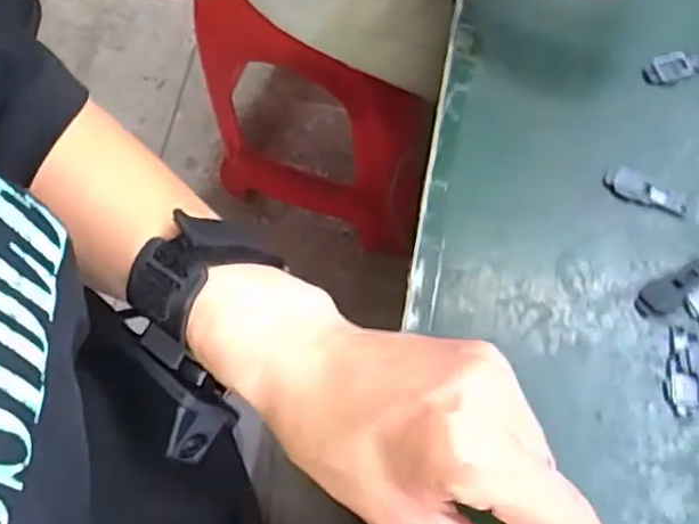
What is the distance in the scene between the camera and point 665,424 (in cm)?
29.9

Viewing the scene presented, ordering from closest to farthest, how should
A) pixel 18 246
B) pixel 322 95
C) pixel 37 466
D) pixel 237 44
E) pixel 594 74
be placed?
1. pixel 37 466
2. pixel 18 246
3. pixel 594 74
4. pixel 237 44
5. pixel 322 95

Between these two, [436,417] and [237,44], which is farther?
[237,44]

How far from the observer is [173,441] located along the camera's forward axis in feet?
0.926

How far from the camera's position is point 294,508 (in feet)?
1.477

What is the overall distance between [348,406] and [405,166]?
2.249 ft

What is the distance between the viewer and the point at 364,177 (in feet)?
3.043

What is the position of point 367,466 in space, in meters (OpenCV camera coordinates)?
(0.006, 0.066, 0.225)

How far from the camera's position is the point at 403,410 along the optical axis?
0.216 m

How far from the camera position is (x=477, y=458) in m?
0.203

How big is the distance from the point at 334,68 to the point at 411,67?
6.02 inches

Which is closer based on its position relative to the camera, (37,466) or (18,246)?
(37,466)

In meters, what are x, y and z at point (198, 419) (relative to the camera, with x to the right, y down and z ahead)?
(-0.061, 0.064, 0.282)

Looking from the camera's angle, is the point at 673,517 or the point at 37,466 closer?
the point at 37,466

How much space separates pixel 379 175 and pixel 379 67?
0.223 metres

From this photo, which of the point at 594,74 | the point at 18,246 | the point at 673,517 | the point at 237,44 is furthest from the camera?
the point at 237,44

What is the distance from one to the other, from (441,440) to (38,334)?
12.8cm

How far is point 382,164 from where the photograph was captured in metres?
0.897

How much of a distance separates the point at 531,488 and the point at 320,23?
0.557m

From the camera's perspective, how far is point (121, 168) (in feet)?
1.017

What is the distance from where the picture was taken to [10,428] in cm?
19.2

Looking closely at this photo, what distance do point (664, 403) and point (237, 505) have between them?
0.235 meters

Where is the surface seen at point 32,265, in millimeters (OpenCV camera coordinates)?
(-103, 1, 227)
